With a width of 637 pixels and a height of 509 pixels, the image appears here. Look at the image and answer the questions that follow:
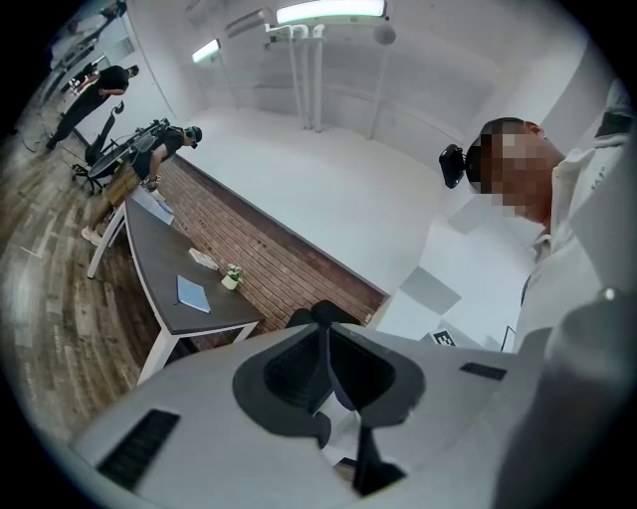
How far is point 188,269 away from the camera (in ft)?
2.39

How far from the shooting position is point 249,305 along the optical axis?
101.8 cm

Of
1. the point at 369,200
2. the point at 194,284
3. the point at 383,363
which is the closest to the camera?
the point at 383,363

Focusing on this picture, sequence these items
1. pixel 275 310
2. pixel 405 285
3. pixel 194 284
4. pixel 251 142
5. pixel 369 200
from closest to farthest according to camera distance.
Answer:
pixel 194 284 < pixel 405 285 < pixel 275 310 < pixel 369 200 < pixel 251 142

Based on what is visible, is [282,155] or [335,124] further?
[335,124]

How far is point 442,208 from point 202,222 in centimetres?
248.2

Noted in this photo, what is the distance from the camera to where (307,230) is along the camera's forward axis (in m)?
1.16

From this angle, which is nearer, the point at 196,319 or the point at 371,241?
the point at 196,319

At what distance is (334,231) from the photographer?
1.15 m

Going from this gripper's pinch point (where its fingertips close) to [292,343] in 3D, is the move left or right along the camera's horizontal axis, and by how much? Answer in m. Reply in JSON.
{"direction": "left", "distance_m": 0.025}

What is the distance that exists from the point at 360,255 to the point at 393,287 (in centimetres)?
33.0

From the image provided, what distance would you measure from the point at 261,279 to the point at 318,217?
0.69 metres

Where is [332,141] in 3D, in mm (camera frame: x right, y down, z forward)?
(148, -1358, 1612)

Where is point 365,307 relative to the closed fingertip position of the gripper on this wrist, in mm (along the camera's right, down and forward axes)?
(335, 378, 976)

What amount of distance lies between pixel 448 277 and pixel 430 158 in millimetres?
1531

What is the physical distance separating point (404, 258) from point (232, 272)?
4.249 ft

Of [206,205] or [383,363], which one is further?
[206,205]

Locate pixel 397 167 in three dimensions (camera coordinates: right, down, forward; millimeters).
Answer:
(857, -942, 1449)

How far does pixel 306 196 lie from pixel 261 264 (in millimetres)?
710

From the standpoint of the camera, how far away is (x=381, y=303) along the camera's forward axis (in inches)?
42.77

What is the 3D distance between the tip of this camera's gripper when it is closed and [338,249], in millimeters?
1002

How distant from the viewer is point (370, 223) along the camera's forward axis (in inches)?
46.26

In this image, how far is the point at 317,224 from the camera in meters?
1.18

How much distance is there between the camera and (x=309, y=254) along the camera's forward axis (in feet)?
4.07

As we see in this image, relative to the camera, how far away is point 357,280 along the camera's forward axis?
116.0 cm

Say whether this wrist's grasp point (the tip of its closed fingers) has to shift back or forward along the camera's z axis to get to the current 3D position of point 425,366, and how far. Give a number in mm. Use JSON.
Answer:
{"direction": "back", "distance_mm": 63}

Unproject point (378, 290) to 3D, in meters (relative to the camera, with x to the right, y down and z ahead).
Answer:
(0.420, 0.287, 1.034)
